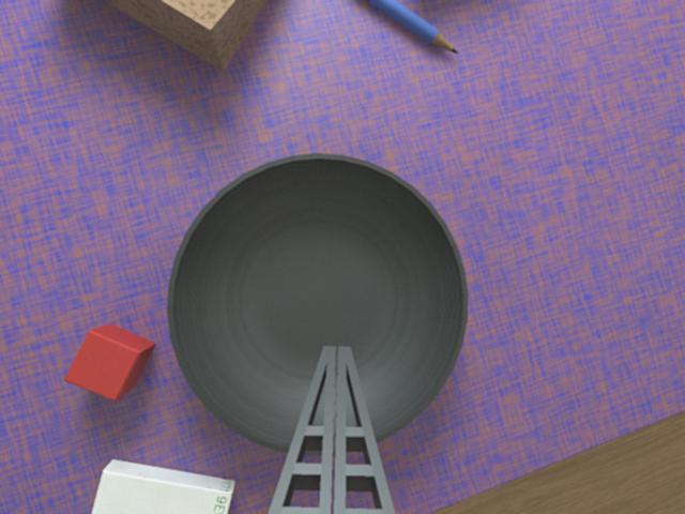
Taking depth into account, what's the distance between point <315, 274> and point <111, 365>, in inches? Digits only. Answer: 4.9
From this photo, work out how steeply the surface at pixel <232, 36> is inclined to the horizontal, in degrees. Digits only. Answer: 90
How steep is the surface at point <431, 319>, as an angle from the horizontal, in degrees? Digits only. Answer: 43
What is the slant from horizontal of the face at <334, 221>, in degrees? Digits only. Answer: 27
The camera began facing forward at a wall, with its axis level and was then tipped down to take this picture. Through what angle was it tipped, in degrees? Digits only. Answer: 82
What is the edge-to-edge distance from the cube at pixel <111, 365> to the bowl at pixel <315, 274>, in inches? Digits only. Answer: 0.8
